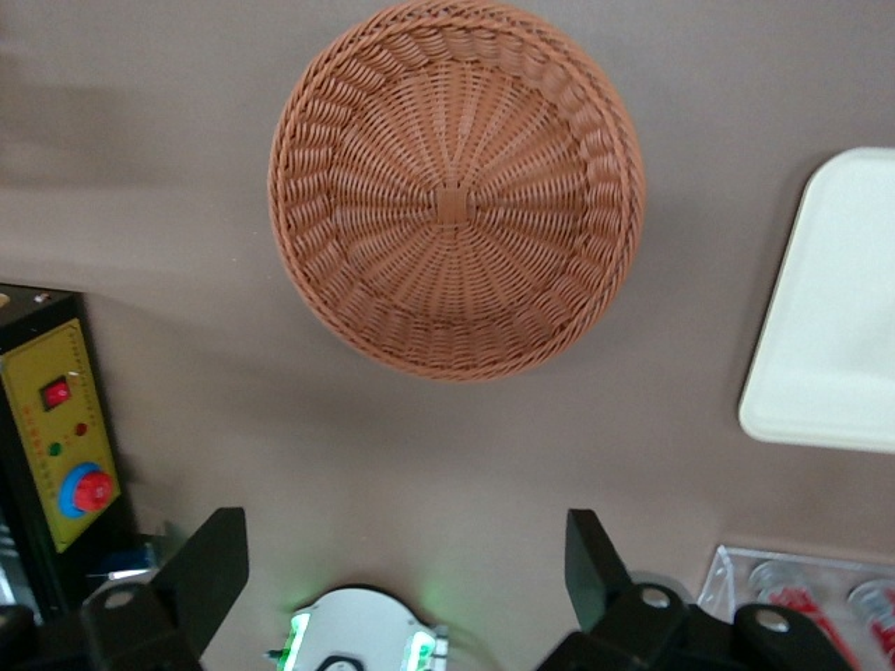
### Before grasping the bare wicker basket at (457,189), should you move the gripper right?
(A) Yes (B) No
(A) Yes

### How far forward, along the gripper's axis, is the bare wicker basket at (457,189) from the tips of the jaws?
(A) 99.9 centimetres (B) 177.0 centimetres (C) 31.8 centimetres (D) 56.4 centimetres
(C) 31.8 centimetres

